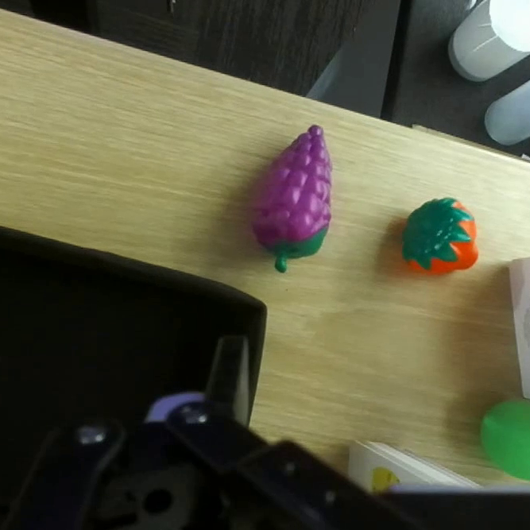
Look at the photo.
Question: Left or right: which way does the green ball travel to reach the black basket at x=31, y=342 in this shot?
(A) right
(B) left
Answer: B

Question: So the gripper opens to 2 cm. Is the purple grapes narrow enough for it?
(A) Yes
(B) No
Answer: B

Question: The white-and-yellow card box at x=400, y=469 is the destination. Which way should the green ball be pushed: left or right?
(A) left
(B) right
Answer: A

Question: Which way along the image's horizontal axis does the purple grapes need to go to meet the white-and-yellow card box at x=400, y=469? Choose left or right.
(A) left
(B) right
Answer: B

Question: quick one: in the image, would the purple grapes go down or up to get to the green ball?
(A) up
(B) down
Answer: B

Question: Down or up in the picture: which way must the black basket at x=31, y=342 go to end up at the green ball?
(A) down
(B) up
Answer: A

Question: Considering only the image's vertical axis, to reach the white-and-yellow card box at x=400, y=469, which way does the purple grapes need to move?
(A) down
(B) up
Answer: A

